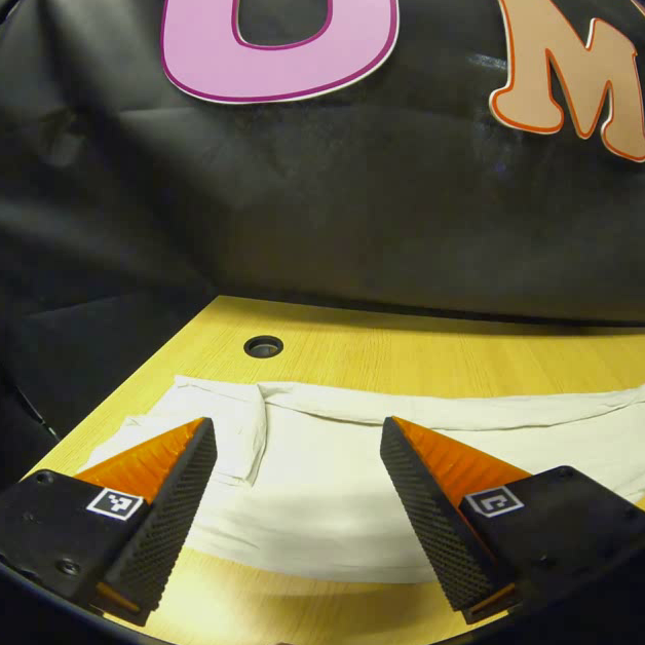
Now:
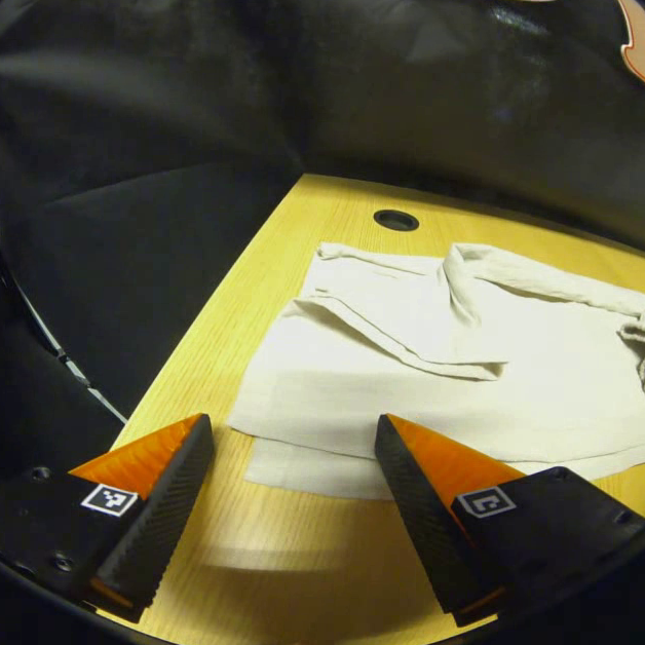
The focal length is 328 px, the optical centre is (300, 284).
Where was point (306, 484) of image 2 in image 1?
hidden
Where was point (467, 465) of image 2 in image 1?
on the gripper
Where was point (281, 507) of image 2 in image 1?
hidden
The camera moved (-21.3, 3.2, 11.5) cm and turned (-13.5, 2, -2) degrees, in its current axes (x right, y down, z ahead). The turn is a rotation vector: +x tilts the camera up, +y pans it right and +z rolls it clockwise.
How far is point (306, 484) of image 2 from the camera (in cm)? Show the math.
Same point in image 1: hidden, so can't triangulate
Depth ≈ 14.4 cm
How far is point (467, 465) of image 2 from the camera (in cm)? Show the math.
Same point in image 1: it moves with the camera, so can't triangulate
Depth ≈ 9.2 cm
